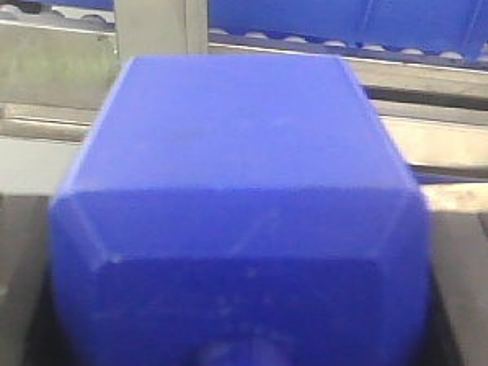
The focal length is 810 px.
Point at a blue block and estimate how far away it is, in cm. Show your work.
Pixel: (240, 216)
Edge pixels: (54, 281), (428, 281)
Span in the image = 428 - 54 = 374 px
True span ≈ 4.1 cm
Distance from the camera = focal length * true span / span in the image = 810 * 4.1 / 374 = 8.9 cm
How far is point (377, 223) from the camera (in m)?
0.083
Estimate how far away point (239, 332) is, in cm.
8.4
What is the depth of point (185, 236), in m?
0.082
